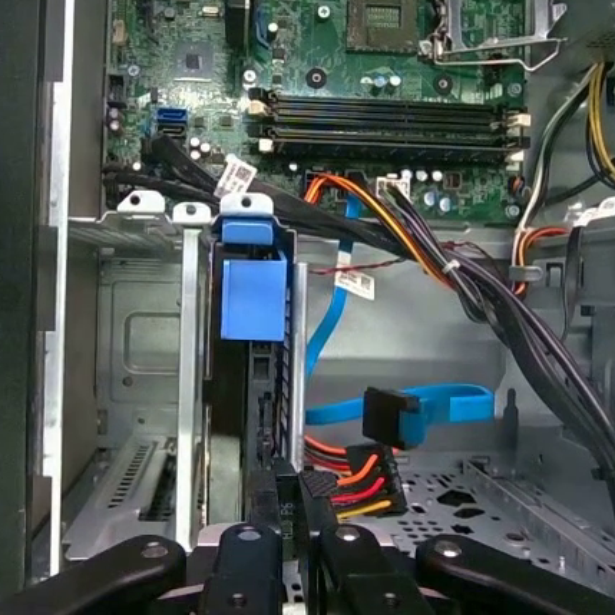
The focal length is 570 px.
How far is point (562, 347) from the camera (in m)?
0.251
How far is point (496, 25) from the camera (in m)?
0.336
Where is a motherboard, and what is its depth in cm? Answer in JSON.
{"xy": [270, 48], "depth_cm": 33.0}
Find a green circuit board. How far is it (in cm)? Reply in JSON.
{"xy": [174, 59], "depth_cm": 32.7}
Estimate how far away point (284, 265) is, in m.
0.189
